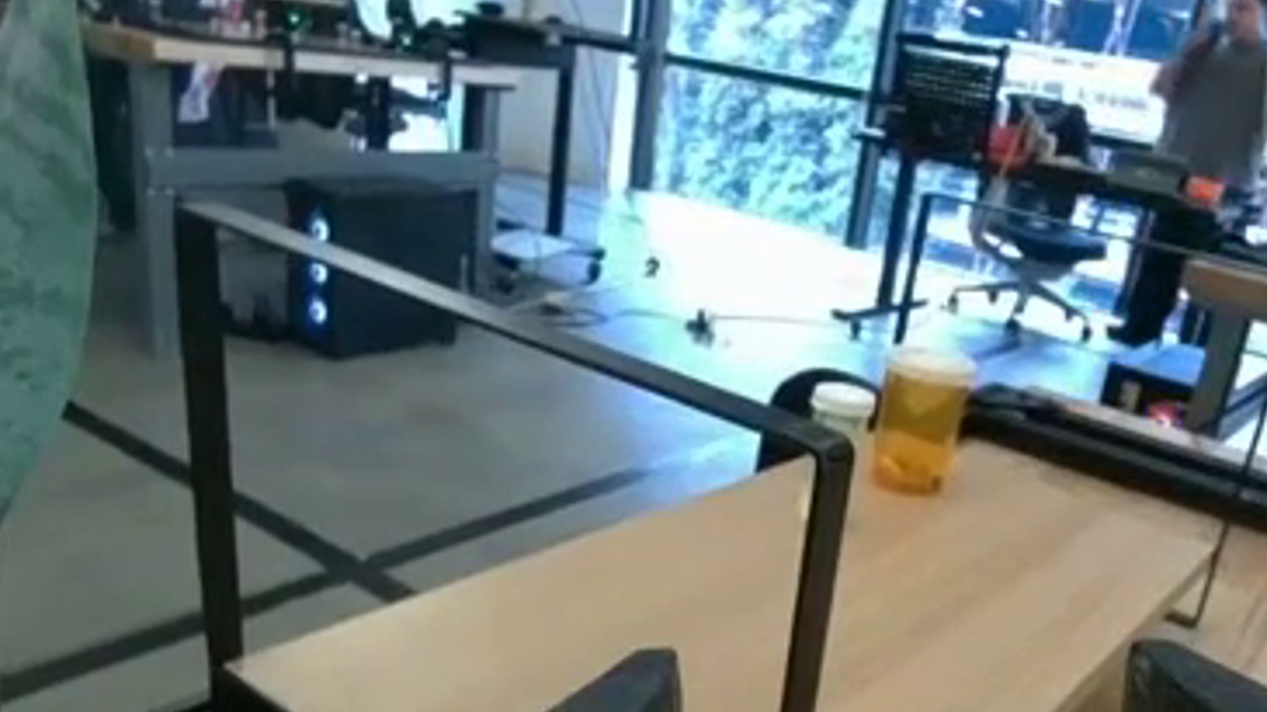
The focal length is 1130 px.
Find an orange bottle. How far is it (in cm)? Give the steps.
Pixel: (921, 421)
Opposite edges: (899, 487), (934, 353)
Size in the image = √((934 − 899)² + (487 − 353)²) = 138 px
True size ≈ 7.0 cm
Depth = focal length × true size / size in the image = 1130 × 7.0 / 138 = 57.3 cm
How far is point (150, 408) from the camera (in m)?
2.860
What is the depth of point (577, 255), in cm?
411.0
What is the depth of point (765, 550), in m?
0.473
